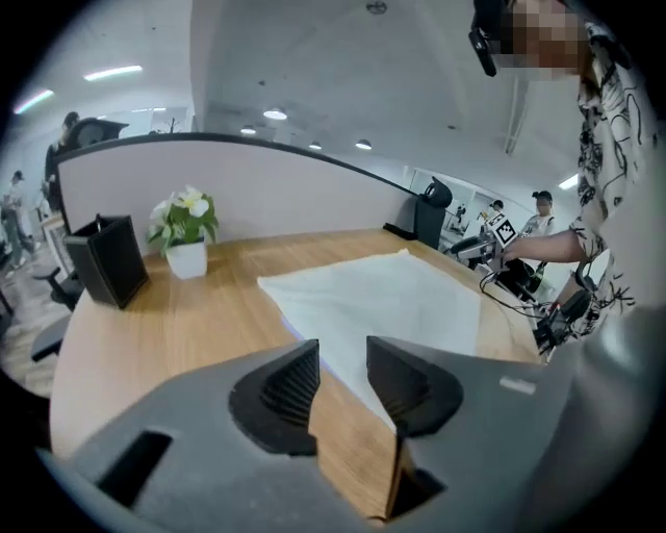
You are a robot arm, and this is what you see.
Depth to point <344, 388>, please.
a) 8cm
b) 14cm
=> b)
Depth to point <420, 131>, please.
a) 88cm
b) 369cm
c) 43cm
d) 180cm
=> b)
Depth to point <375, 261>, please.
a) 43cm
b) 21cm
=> a)
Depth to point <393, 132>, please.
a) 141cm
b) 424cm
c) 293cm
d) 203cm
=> b)
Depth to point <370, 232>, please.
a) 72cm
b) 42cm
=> a)
